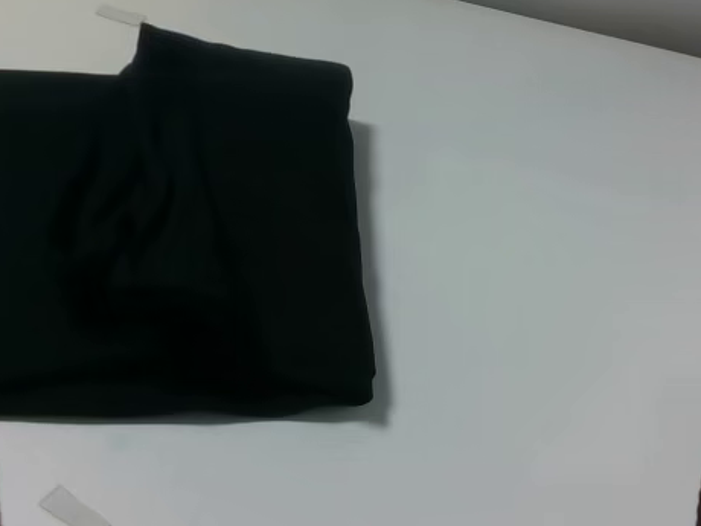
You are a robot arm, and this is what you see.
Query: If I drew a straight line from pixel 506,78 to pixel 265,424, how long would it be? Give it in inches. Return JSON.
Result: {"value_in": 12.6}
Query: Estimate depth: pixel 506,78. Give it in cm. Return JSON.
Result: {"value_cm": 62.0}
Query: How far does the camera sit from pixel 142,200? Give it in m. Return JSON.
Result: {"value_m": 0.462}
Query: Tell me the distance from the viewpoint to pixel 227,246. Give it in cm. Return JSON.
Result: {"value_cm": 45.2}
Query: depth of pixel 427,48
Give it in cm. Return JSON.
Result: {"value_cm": 63.0}
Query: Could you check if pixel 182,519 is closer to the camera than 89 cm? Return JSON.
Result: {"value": true}
